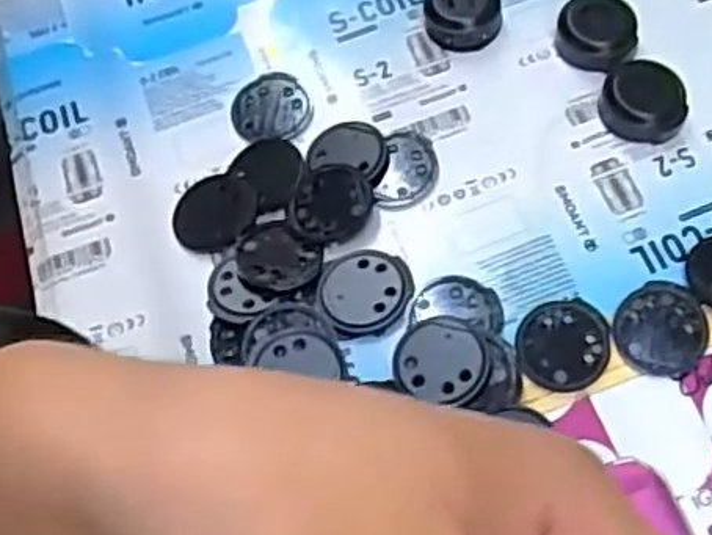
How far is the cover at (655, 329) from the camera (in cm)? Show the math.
Opposite edges: (660, 280), (661, 377)
Physical size ~ 3.1 cm
Apparent size = sqrt((661 - 660)**2 + (377 - 280)**2) = 97 px
Focal length ~ 910 px
Distance = focal length * physical size / apparent size = 910 * 3.1 / 97 = 29.1 cm
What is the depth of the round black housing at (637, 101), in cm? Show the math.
Opposite edges: (597, 103), (688, 103)
Physical size ~ 3.3 cm
Apparent size = 688 - 597 = 91 px
Distance = focal length * physical size / apparent size = 910 * 3.3 / 91 = 33.0 cm
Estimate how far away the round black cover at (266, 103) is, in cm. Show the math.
Opposite edges: (231, 107), (313, 107)
Physical size ~ 3.1 cm
Apparent size = 313 - 231 = 82 px
Distance = focal length * physical size / apparent size = 910 * 3.1 / 82 = 34.4 cm
